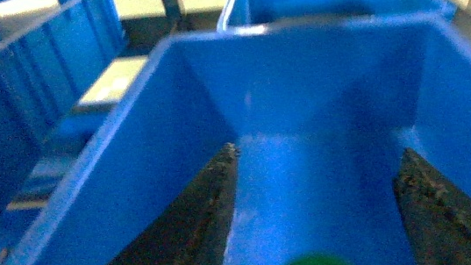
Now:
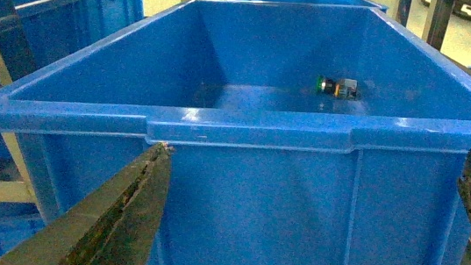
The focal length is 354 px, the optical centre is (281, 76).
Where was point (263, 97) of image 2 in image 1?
[288, 161]
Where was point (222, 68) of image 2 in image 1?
[228, 119]
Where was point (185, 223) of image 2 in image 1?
out of view
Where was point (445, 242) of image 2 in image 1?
out of view
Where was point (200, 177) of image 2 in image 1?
out of view
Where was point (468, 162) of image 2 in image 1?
on the gripper
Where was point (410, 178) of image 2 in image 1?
out of view
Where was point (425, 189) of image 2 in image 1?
out of view
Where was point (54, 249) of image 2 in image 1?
on the gripper
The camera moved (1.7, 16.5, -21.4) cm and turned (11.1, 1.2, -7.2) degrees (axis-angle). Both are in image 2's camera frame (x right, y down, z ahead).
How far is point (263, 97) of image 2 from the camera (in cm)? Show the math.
Same point in image 1: (288, 161)
Lens distortion: small
Without the rotation = (288, 161) rotated by (-11.1, -1.2, 7.2) degrees = (265, 238)
Shift in y = 238 - 97 = 141 px
Pixels from centre = 238 - 76 = 162 px
Depth = (focal length · move down - pixels from centre · move ahead) / shift = (354 · 16.5 - 162 · (-21.4)) / 141 = (5841 - (-3466.8)) / 141 = 9307.8 / 141 = 66.0 cm
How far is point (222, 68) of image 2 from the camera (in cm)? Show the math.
Same point in image 1: (228, 119)
Lens distortion: small
Without the rotation = (228, 119) rotated by (-11.1, -1.2, 7.2) degrees = (208, 183)
Shift in y = 183 - 68 = 115 px
Pixels from centre = 183 - 76 = 107 px
Depth = (focal length · move down - pixels from centre · move ahead) / shift = (354 · 16.5 - 107 · (-21.4)) / 115 = (5841 - (-2289.8)) / 115 = 8130.8 / 115 = 70.7 cm
